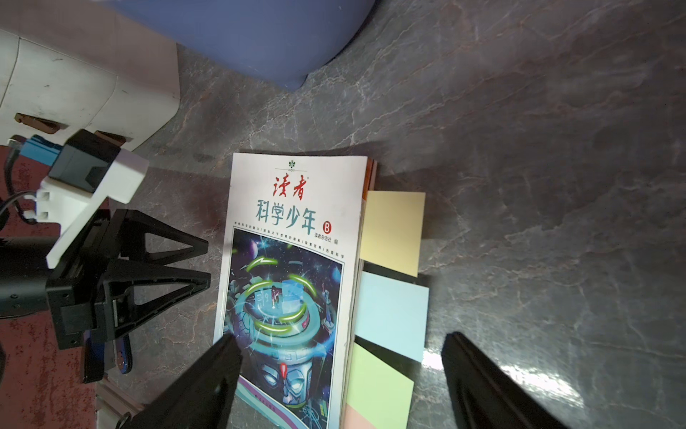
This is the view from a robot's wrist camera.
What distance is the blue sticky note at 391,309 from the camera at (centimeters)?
I'd estimate 19.6 centimeters.
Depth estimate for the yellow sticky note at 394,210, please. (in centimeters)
Depth: 19.5 centimeters.
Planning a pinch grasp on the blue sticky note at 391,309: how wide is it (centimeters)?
Around 5.7 centimeters, I'd say.
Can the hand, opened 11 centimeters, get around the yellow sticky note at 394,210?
Yes
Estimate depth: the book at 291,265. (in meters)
Approximately 0.251 meters.
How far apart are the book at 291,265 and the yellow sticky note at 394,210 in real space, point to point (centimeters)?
Close to 12.2 centimeters.
